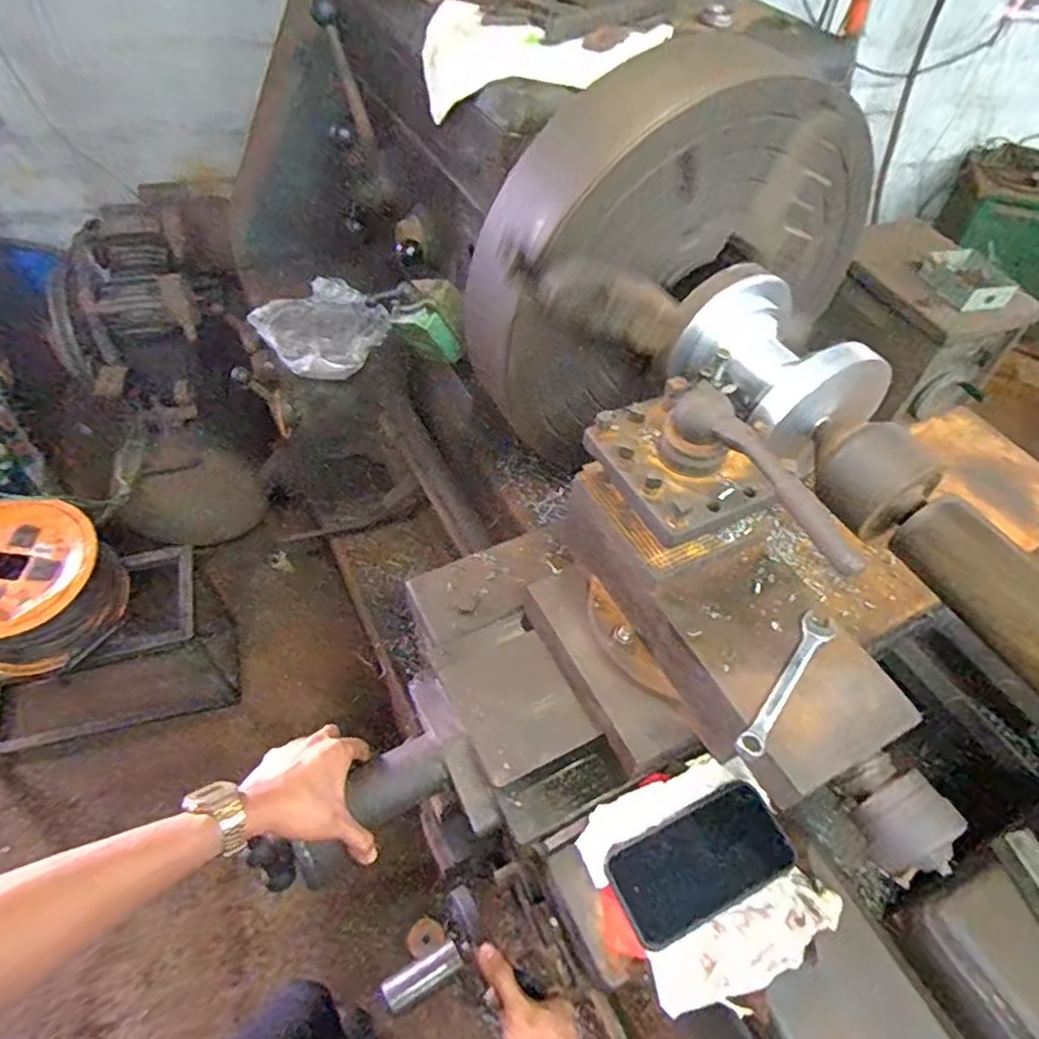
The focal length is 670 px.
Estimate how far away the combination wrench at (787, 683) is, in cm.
56.0
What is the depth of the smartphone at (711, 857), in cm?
60.6
